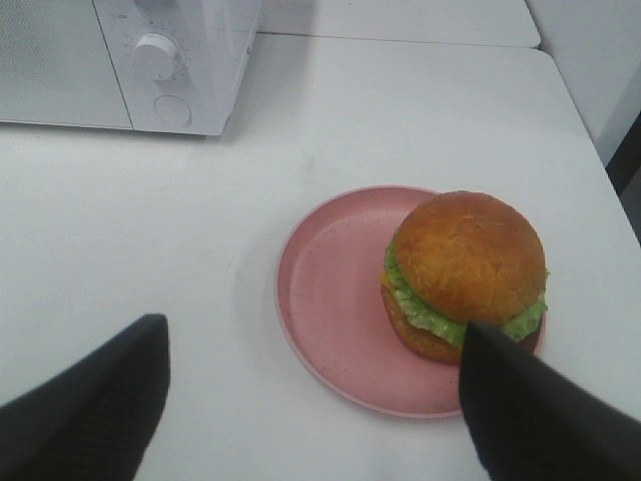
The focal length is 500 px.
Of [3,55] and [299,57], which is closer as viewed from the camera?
[3,55]

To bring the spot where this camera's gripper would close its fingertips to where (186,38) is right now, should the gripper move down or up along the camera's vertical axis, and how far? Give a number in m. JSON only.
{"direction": "up", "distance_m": 0.188}

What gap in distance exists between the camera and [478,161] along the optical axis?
0.520 meters

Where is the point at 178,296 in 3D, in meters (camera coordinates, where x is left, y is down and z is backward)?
(0.115, 0.059, -0.405)

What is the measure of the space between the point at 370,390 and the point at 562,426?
28.5 centimetres

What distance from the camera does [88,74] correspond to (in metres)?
0.461

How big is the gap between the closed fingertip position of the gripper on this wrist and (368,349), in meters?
0.263

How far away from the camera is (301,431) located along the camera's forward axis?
338mm

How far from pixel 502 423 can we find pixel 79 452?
77 millimetres

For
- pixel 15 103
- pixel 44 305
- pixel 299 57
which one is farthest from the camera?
pixel 299 57

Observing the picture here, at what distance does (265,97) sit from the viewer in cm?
58.3

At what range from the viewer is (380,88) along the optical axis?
601 millimetres

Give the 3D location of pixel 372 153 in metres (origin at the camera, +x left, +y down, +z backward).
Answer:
(-0.053, -0.072, -0.524)

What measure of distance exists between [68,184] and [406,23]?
19.19 inches

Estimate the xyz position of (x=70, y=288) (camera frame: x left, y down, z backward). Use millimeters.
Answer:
(203, 53, -408)

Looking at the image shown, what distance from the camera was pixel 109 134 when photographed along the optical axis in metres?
0.534

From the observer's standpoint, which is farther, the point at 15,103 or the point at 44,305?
the point at 15,103

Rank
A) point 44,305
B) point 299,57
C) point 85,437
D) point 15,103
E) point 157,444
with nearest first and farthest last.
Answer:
1. point 85,437
2. point 157,444
3. point 44,305
4. point 15,103
5. point 299,57

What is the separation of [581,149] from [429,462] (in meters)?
0.376

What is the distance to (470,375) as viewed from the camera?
116 mm

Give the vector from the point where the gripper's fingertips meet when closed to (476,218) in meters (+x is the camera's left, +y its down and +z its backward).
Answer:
(-0.102, -0.034, -0.210)

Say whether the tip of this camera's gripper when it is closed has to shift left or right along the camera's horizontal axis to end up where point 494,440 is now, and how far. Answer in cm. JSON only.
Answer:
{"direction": "right", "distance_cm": 3.5}

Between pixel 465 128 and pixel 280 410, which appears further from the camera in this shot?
pixel 465 128

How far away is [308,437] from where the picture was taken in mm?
335

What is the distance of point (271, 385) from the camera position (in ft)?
1.174

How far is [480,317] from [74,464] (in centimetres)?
28.7

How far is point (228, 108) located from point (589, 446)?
494 millimetres
